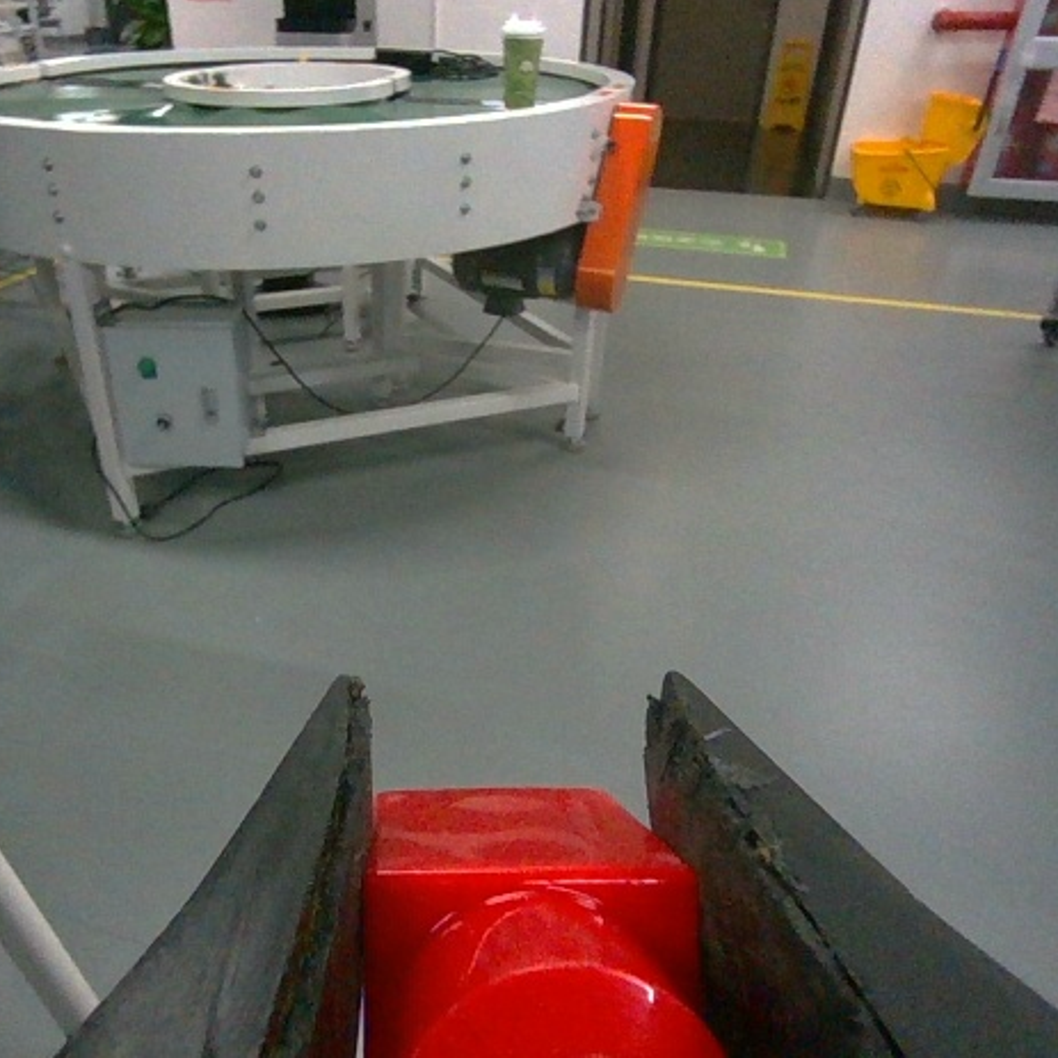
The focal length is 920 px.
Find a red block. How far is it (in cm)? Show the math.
Pixel: (529, 908)
Edge pixels: (364, 923), (698, 923)
Size in pixels = 698 - 364 = 334 px
Physical size ~ 2.9 cm
Distance = focal length * physical size / size in pixels = 920 * 2.9 / 334 = 8.0 cm
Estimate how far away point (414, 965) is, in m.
0.077
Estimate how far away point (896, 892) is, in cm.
6.8
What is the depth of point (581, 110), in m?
1.801
